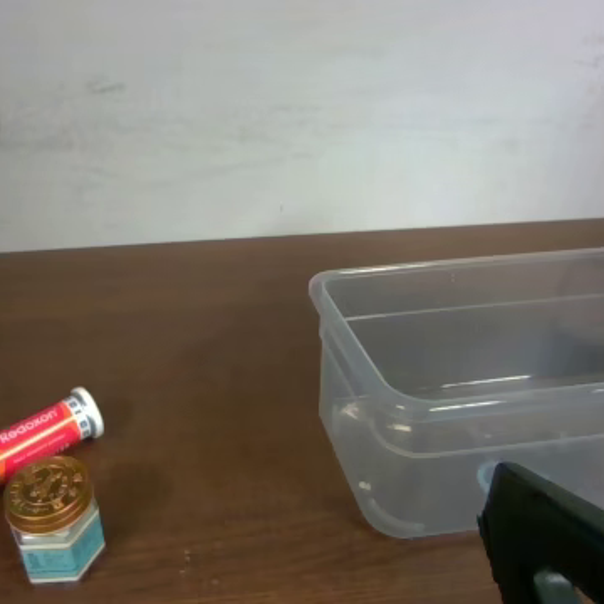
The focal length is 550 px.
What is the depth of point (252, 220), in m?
0.625
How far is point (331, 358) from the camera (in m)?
0.290
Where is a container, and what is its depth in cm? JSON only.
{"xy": [480, 346], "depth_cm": 37.1}
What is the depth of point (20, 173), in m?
0.569
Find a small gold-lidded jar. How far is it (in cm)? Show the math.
Pixel: (51, 509)
Opposite edges: (14, 533), (96, 509)
Span in pixels = √((96 − 14)² + (533 − 509)²) = 85 px
Actual span ≈ 3.7 cm
Distance from the camera = focal length × actual span ÷ span in pixels = 550 × 3.7 ÷ 85 = 23.9 cm
